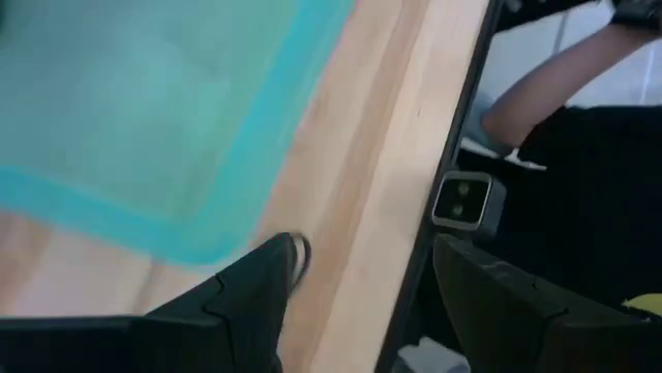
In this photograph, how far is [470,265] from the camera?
0.273 feet

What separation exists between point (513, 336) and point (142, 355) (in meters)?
0.066

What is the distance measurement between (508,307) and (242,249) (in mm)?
204

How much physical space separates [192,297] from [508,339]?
6.4 cm

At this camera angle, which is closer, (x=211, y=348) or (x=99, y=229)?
(x=211, y=348)

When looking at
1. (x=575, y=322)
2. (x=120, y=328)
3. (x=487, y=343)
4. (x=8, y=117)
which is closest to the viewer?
(x=120, y=328)

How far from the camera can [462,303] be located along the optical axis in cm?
8.7

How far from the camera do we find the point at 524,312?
0.063m

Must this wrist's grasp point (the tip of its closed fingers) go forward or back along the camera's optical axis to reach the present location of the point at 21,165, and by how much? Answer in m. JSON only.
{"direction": "forward", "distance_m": 0.068}

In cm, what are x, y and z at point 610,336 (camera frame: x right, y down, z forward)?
(3.9, 2.0, 4.6)

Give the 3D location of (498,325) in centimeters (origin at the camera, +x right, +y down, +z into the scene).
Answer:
(3.6, 2.9, 7.2)

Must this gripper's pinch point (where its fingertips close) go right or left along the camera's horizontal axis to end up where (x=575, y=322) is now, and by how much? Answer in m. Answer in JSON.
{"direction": "right", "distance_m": 0.030}

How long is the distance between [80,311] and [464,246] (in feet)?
0.678

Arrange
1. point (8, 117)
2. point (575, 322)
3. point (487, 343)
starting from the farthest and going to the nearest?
point (8, 117), point (487, 343), point (575, 322)

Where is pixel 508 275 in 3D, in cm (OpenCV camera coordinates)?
(3.9, 1.9, 7.5)

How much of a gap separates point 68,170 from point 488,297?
22.0 cm

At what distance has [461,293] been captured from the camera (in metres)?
0.087

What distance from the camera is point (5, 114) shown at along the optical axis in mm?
174

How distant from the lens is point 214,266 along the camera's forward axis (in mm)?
230

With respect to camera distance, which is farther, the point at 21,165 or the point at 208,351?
the point at 21,165

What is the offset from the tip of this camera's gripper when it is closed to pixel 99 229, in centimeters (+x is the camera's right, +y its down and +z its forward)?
(-14.6, 0.4, 8.3)

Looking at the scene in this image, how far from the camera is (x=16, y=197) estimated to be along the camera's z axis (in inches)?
6.81

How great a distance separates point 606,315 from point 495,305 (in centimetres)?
1.9

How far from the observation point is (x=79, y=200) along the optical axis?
0.189 meters

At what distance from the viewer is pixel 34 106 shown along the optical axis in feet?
0.592

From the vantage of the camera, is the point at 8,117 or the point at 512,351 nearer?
the point at 512,351

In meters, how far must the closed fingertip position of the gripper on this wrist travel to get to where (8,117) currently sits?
0.201
